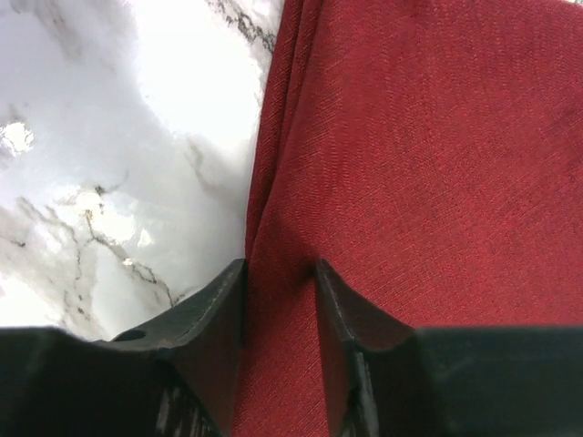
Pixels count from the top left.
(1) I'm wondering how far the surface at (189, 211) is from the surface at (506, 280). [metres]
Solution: I get 0.162 metres.
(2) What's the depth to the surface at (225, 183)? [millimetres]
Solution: Close to 146 millimetres.
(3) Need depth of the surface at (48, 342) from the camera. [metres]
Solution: It's about 0.036 metres away.
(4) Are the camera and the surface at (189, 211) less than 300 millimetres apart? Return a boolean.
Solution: True
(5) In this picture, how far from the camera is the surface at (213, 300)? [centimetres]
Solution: Approximately 9.9 centimetres.
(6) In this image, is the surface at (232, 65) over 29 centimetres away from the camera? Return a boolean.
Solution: False
